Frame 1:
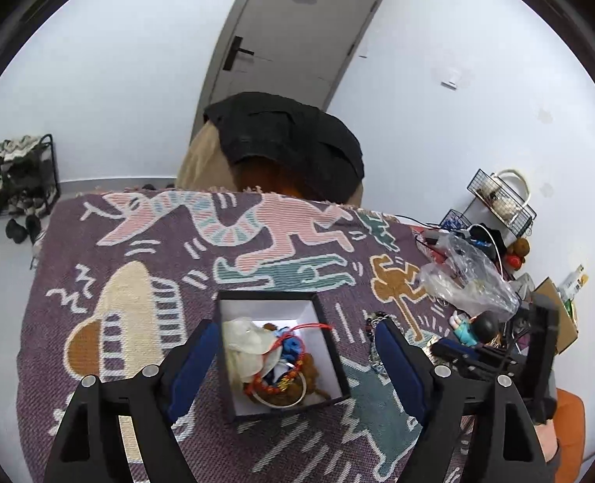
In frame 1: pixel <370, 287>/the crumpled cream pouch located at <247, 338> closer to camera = crumpled cream pouch located at <247, 338>
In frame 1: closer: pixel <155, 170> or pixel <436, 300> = pixel <436, 300>
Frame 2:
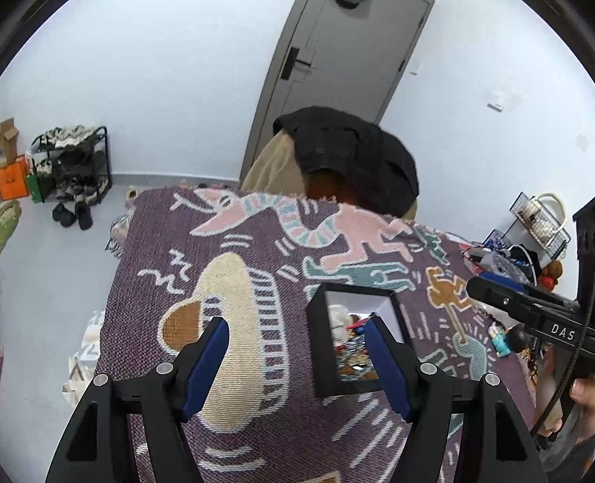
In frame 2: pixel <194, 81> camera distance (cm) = 113.3
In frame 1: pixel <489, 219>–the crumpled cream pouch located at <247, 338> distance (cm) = 96.4
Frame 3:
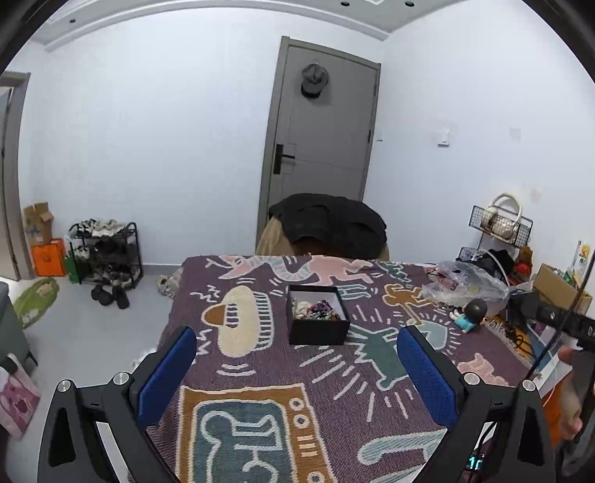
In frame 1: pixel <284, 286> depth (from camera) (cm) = 31.9
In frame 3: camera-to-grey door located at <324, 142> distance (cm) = 181.7
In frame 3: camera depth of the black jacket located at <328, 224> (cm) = 93.9
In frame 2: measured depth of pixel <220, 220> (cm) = 36.5
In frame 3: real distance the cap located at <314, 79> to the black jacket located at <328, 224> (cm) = 125.9
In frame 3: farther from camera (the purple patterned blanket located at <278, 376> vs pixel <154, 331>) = pixel <154, 331>
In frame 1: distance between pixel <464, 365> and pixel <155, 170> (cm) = 181.9
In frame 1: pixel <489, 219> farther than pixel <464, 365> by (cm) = 53.8
